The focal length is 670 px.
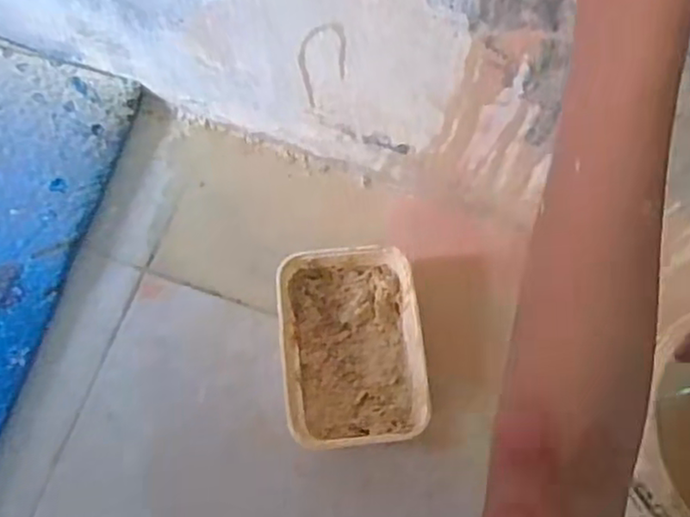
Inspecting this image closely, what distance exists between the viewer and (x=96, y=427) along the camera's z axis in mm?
584

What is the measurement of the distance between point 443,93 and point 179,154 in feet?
0.962

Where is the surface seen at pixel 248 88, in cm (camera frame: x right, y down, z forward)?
(-8.5, -14.7, 62.0)

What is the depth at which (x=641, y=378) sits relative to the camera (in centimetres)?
29.9

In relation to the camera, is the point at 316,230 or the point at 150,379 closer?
the point at 150,379

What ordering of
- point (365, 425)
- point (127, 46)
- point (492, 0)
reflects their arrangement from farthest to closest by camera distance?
point (127, 46)
point (365, 425)
point (492, 0)

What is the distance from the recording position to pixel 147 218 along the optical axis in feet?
2.178

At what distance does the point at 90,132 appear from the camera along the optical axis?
0.670 metres

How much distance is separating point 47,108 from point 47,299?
188mm

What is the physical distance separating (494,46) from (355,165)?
237mm

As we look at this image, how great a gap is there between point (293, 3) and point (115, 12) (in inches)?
7.29

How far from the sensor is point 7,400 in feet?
1.933

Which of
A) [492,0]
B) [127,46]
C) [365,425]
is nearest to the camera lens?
[492,0]

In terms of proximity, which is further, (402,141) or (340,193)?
(340,193)

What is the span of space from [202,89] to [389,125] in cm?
19.3

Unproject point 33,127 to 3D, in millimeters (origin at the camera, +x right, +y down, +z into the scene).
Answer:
(-299, -121, 669)

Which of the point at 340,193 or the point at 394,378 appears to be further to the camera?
the point at 340,193

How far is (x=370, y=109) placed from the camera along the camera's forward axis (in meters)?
0.584

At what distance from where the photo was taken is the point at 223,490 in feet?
1.854

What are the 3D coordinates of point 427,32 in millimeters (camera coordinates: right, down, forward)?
(56, -150, 477)

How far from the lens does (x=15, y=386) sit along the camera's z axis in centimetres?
59.5

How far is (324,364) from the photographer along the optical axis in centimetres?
59.2

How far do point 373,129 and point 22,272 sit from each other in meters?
0.347
